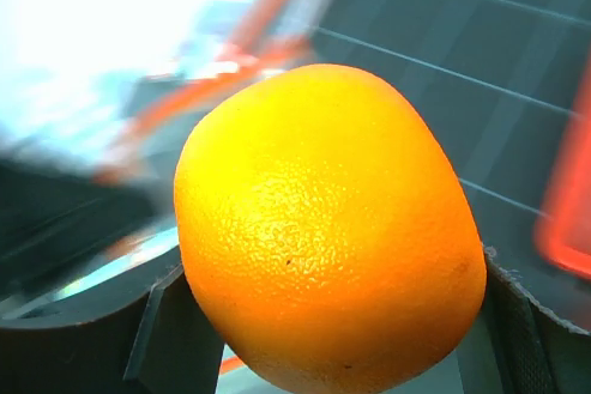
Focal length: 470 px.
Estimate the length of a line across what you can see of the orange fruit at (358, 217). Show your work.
Physical size ≈ 6.0 cm
Opposite edges: (197, 298), (452, 171)
Apparent size = √((452 − 197)² + (298 − 171)²) = 285 px
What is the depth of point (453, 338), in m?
0.098
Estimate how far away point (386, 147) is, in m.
0.094
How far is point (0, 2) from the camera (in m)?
0.565
